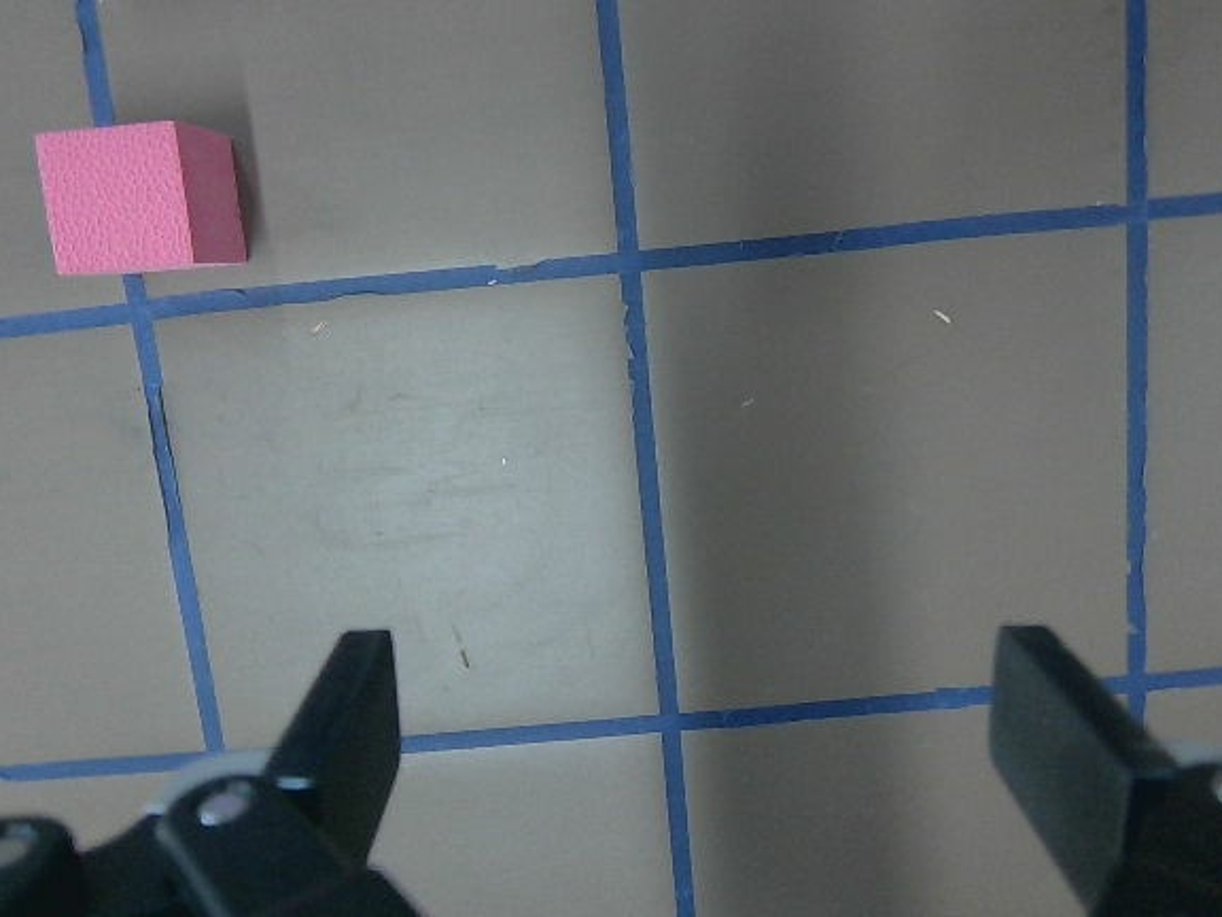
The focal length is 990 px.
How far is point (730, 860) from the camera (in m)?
0.527
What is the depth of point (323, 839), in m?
0.103
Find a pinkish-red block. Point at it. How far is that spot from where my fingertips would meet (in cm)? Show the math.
Where the fingertips would meet: at (693, 645), depth: about 15.9 cm
Pinkish-red block: at (141, 196), depth: about 41.2 cm
Ahead = object depth - fingertip depth = 41.2 - 15.9 = 25.3 cm
Right of the fingertips: about -21.1 cm
Down from the fingertips: about -12.5 cm
Total distance = sqrt(ahead^2 + right^2 + down^2) = sqrt(25.3^2 + (-21.1)^2 + (-12.5)^2) = 35.2 cm
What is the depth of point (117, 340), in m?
0.484
